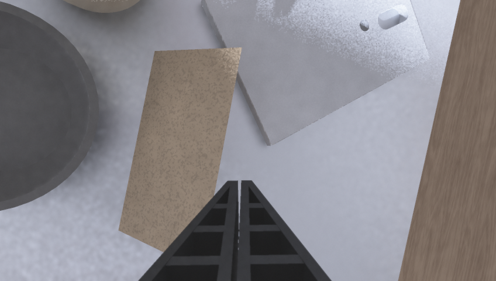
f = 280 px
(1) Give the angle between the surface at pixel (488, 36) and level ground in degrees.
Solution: 90 deg
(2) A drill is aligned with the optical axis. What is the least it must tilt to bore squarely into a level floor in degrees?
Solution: 18 deg
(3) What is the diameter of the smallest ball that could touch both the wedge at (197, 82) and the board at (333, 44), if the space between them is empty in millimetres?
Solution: 7 mm
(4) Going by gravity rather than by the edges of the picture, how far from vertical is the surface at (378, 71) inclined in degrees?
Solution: 90 deg
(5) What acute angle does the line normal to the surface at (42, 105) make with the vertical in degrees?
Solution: 0 deg
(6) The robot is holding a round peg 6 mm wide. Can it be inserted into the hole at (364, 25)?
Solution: yes
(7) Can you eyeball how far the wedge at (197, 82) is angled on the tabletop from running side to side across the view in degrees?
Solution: 79 deg
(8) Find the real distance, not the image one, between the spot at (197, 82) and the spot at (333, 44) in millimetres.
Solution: 111 mm
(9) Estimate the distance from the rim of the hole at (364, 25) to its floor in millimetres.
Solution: 5 mm
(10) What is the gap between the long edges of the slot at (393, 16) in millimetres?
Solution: 14 mm
